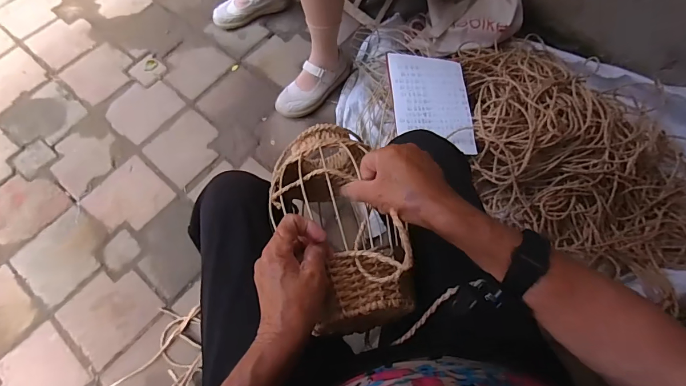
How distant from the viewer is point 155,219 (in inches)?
39.67

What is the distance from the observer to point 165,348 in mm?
870

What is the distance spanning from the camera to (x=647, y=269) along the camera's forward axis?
82.2 cm

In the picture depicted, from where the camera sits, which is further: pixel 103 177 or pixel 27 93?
pixel 27 93

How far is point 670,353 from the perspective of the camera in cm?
28.1

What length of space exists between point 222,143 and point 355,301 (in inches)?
32.37

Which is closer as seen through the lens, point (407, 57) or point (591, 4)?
point (407, 57)

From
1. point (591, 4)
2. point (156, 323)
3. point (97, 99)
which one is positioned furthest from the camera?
point (97, 99)

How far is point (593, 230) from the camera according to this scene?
2.904 ft

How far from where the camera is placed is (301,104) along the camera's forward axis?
1093 mm

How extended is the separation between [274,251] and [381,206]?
4.29 inches

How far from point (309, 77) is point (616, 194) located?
2.757ft

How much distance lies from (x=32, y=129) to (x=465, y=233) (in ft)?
4.350

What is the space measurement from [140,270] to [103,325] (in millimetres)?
142

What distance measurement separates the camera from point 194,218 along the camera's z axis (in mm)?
511

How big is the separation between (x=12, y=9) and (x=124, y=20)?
44.6cm

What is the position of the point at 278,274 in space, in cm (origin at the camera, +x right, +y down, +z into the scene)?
(-5.8, 7.3, 34.5)

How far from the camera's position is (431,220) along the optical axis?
34.4 centimetres

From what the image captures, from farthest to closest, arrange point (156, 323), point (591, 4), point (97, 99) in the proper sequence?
point (97, 99)
point (591, 4)
point (156, 323)

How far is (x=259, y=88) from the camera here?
116.9 cm

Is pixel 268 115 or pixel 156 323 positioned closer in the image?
pixel 156 323

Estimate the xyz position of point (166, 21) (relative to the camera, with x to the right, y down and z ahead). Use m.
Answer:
(-0.589, -0.572, 1.291)

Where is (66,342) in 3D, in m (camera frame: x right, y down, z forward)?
(-0.634, 0.342, 0.885)
